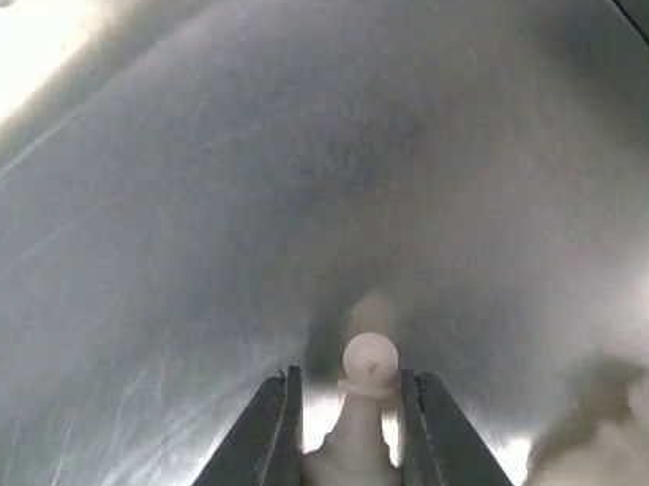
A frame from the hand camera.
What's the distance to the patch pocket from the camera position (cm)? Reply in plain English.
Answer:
This photo doesn't show any patch pocket.
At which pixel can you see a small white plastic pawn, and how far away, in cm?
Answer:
(365, 436), 9.3 cm
